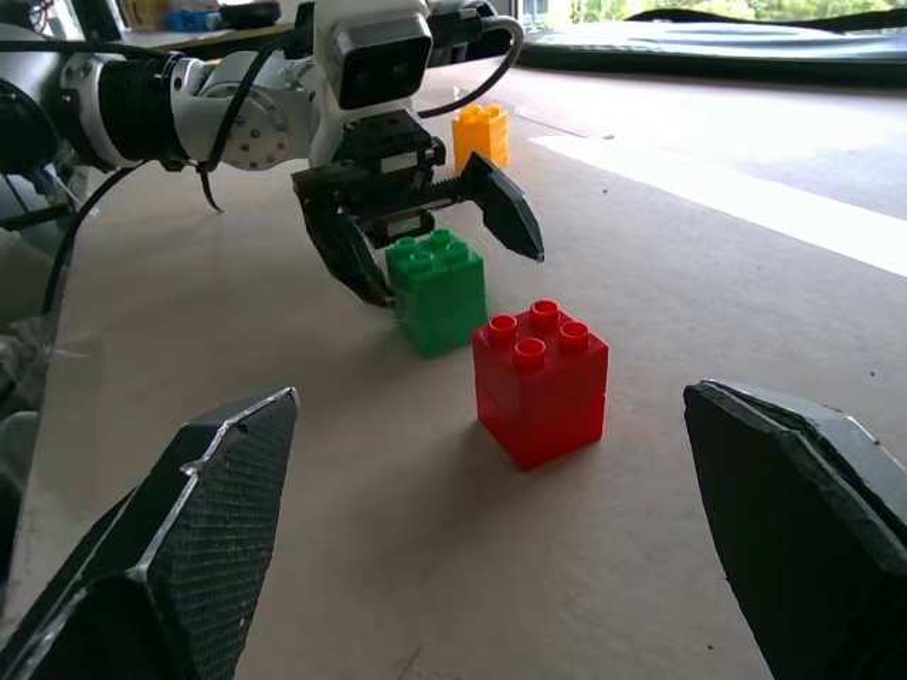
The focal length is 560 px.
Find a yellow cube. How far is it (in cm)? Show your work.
Location: (479, 126)
Edge pixels: (453, 138), (508, 135)
Size in the image = √((508 − 453)² + (138 − 135)²) = 55 px
Actual size ≈ 4.0 cm
Depth = focal length × actual size / size in the image = 560 × 4.0 / 55 = 40.7 cm
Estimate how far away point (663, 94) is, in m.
0.564
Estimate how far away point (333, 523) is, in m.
0.163
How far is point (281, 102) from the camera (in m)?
0.314
